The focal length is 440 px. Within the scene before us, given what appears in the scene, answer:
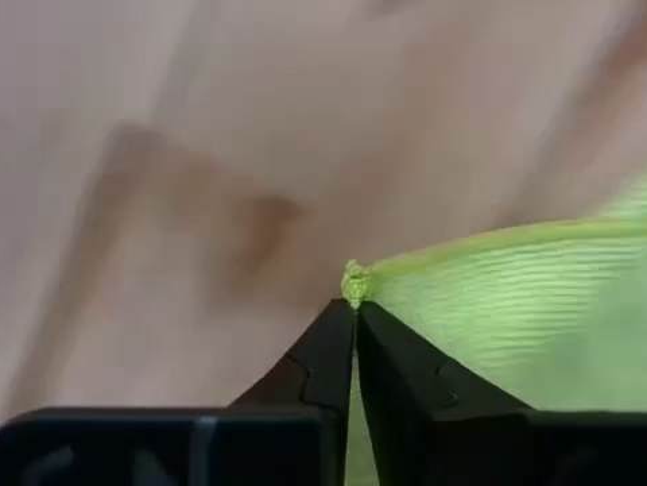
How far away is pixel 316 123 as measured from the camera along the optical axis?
9.9cm

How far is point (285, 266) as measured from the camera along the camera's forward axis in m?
0.110

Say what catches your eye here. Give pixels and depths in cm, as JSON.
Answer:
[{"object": "lime green towel", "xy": [356, 282], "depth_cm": 11.3}]

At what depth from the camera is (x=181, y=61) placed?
0.090 metres

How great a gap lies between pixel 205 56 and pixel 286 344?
0.240ft

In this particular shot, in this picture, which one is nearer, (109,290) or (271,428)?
(271,428)

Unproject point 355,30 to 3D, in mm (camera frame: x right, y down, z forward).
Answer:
(7, -46, 94)

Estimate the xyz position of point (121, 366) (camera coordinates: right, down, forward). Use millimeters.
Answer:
(-52, 32, 111)

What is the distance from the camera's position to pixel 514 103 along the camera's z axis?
0.106 meters

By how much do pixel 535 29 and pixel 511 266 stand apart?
58 millimetres

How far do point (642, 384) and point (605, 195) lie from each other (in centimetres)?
6.0

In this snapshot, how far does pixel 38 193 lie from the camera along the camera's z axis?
3.69 inches

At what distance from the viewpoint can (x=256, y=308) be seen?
4.43 inches

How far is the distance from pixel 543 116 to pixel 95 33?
10.3 cm

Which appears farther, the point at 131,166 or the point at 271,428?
the point at 131,166

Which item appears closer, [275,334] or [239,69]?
[239,69]

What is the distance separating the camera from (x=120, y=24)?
0.086m

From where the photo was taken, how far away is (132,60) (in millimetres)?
88
